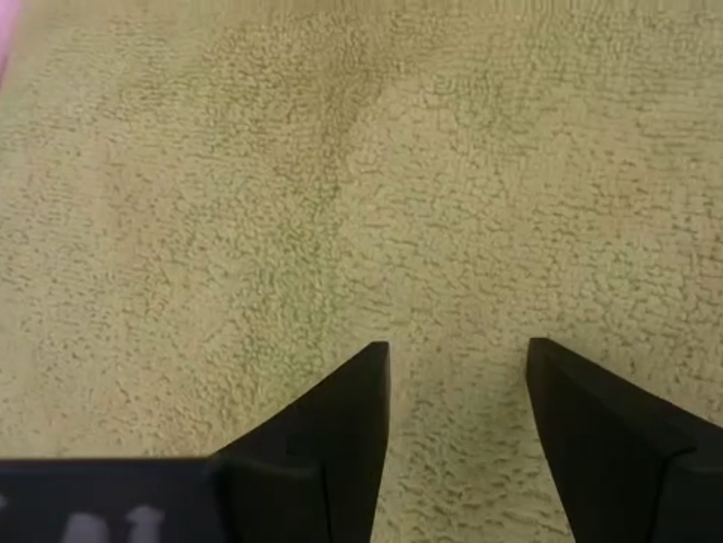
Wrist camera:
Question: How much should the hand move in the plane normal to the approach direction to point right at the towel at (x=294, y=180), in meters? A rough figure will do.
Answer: It's 0.04 meters left and 0.03 meters up.

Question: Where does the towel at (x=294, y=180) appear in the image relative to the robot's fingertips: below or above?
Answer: In the image, the towel at (x=294, y=180) is above the robot's fingertips.

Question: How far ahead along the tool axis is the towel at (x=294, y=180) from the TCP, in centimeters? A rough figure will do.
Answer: 4 centimeters from the fingertips.

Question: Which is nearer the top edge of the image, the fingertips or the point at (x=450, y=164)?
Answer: The point at (x=450, y=164) is nearer the top of the image than the fingertips.

